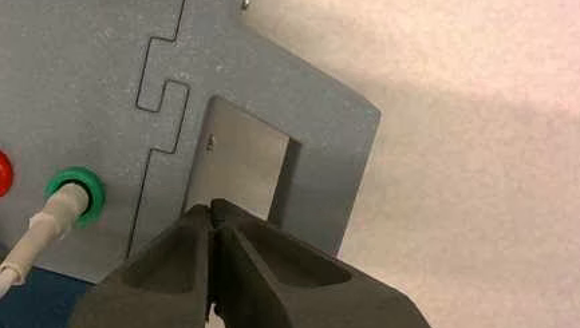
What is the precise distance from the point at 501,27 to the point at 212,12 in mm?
127

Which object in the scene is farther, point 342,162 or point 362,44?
point 362,44

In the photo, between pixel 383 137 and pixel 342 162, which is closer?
pixel 342 162

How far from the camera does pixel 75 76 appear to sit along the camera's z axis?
122 mm

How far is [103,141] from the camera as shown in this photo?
126 millimetres

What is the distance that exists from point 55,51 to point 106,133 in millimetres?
22

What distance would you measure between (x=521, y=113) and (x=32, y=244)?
0.177m

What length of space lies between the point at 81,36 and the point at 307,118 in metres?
0.053

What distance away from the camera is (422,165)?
0.223 m

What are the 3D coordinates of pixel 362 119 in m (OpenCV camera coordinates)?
(0.015, -0.010, 0.129)

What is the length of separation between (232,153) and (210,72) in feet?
0.299

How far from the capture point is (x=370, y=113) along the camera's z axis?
12.9 cm

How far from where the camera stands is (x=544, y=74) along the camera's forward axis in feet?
0.707

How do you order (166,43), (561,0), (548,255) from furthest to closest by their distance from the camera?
1. (548,255)
2. (561,0)
3. (166,43)

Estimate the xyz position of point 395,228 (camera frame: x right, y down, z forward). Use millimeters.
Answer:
(38, 24, 229)

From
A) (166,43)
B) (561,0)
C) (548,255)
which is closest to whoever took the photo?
(166,43)

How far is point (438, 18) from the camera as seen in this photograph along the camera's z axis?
0.686 ft

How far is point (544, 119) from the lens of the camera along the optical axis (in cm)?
22.0

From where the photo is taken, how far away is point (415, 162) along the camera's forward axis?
8.75 inches

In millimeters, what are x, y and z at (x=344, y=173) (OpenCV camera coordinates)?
(11, 2, 132)

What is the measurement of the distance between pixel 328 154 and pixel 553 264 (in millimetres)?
140

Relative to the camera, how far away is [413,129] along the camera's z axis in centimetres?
21.9

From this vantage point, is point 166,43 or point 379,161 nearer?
point 166,43
